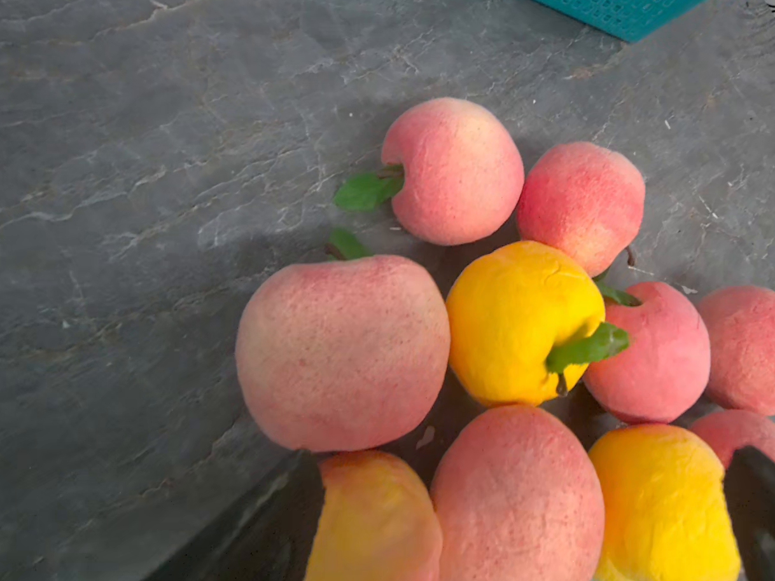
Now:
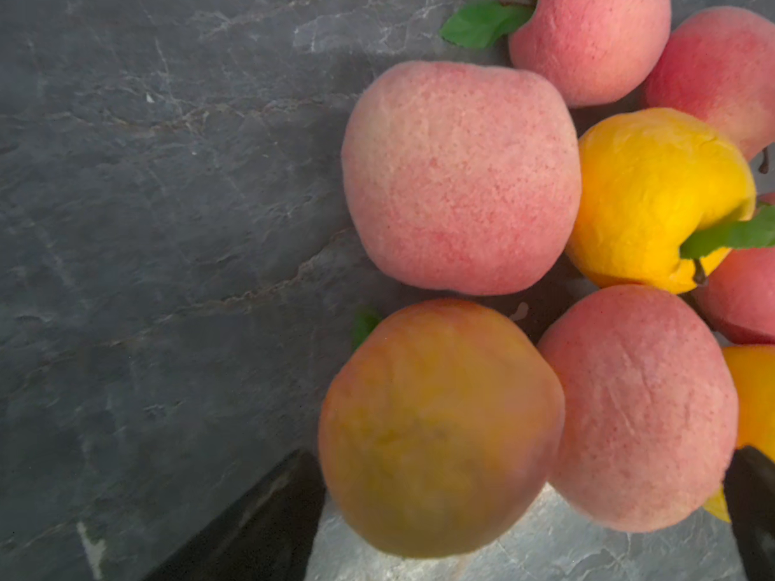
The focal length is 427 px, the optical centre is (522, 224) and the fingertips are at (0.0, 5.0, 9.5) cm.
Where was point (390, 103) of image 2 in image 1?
[265, 317]
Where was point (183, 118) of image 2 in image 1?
[98, 334]
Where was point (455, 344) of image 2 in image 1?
[339, 504]
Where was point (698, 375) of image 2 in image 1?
[552, 486]
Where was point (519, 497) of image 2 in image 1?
out of view
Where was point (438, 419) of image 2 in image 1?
out of view
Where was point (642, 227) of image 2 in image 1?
[501, 360]
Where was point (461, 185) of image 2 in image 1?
[327, 377]
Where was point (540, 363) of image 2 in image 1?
[419, 502]
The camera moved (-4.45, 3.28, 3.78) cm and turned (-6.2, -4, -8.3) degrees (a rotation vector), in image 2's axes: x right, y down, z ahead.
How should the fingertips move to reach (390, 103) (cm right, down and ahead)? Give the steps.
In image 1: (265, 317)
Lens distortion: small, but non-square pixels can throw off triangulation
Depth by eye ≈ 11.9 cm
Right of the camera ≈ -3.7 cm
Down from the camera ≈ -3.1 cm
From the fingertips = (right, down, depth) − fingertips = (-3.7, -3.1, 11.9) − (0.0, 5.0, 9.5) = (-3.7, -8.1, 2.4) cm
Between the fingers? no
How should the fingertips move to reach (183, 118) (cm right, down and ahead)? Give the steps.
In image 1: (98, 334)
Lens distortion: small, but non-square pixels can throw off triangulation
Depth by eye ≈ 14.9 cm
Right of the camera ≈ -11.8 cm
Down from the camera ≈ -3.5 cm
From the fingertips = (right, down, depth) − fingertips = (-11.8, -3.5, 14.9) − (0.0, 5.0, 9.5) = (-11.8, -8.5, 5.4) cm
Between the fingers? no
